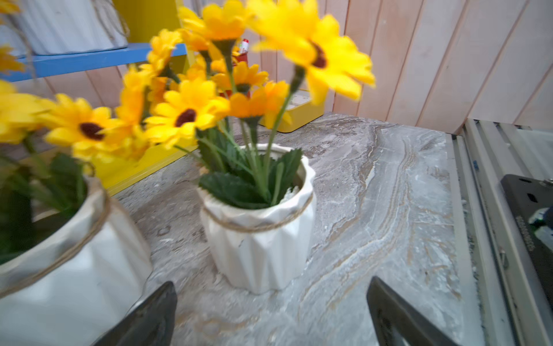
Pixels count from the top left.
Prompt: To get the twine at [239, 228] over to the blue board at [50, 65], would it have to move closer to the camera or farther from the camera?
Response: Farther

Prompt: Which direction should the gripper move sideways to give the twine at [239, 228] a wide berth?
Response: Right

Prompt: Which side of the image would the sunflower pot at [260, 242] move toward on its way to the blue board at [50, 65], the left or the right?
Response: Left

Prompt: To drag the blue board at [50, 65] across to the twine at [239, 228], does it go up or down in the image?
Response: Down

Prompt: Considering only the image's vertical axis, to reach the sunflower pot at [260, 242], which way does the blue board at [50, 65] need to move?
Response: Down

